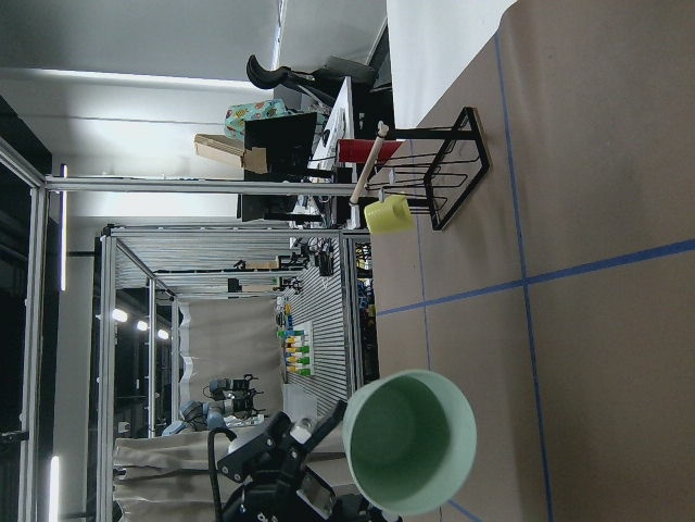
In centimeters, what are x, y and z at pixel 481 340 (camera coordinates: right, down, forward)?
(23.2, 14.1, 86.7)

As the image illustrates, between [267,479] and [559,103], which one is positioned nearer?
[267,479]

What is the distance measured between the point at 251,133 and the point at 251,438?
190.8cm

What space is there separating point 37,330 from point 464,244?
1.08 m

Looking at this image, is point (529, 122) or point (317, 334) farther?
point (317, 334)

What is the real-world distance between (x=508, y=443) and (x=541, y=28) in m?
0.61

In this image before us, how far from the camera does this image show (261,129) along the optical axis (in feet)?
7.29

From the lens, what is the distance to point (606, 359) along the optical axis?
0.58m

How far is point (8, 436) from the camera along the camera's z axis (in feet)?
3.90

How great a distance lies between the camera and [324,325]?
2509mm

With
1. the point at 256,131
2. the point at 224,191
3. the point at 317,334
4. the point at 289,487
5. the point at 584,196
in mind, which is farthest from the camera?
the point at 317,334

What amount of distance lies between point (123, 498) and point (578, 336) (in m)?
1.73

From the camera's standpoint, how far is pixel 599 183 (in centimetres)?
58.0

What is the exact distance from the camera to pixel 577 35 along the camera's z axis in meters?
0.61

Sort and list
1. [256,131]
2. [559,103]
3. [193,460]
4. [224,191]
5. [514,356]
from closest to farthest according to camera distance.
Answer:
[559,103] < [514,356] < [224,191] < [193,460] < [256,131]

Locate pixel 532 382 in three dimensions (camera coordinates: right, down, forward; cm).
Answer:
(26.6, 17.7, 72.1)

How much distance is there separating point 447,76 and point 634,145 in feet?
2.50

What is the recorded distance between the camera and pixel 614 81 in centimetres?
55.4

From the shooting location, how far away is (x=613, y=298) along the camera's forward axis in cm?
56.4

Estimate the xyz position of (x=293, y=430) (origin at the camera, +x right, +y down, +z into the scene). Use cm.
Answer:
(-5.1, 16.2, 47.6)

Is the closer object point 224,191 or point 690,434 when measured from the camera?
point 690,434

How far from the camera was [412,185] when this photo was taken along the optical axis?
115.7 centimetres

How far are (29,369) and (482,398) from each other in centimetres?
108.8
